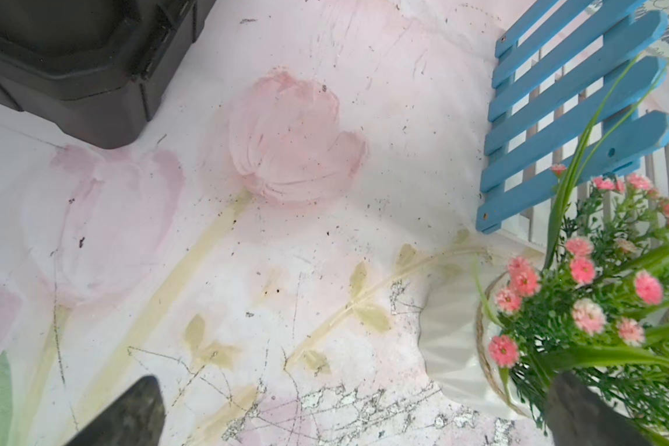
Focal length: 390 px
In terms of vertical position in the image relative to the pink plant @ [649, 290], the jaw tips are further down.
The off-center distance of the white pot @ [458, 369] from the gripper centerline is 6.5 cm right.
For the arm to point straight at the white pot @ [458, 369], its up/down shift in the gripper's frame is 12.7 cm down.
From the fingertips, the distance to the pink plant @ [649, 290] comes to 11.2 cm.
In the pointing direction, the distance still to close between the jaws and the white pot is 10.6 cm.
